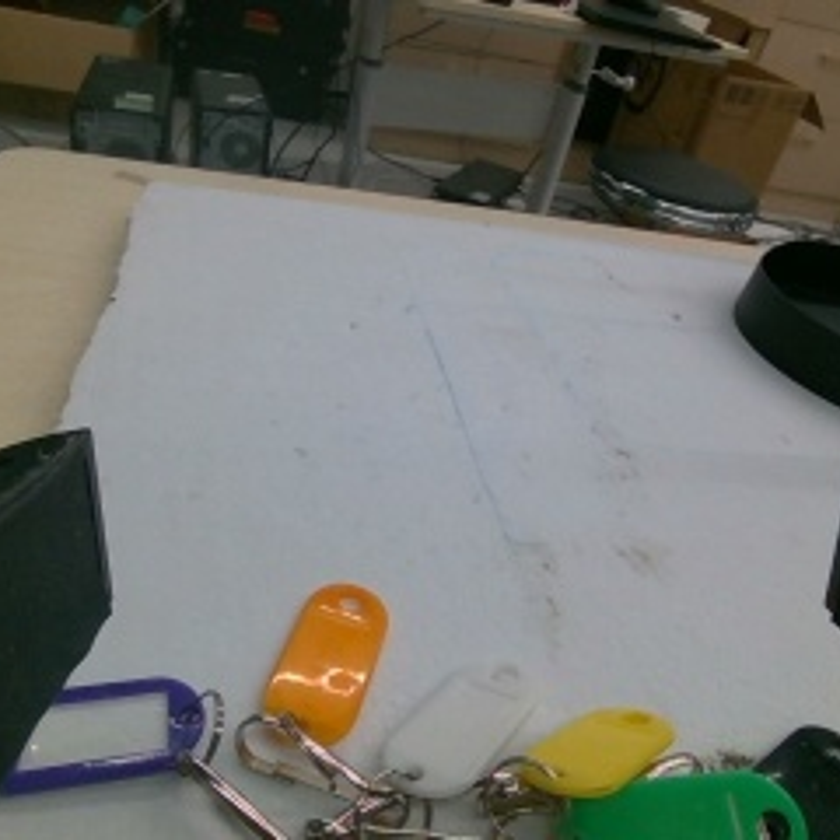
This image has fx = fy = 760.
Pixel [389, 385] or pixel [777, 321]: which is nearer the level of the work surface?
pixel [389, 385]
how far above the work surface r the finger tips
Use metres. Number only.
0.088
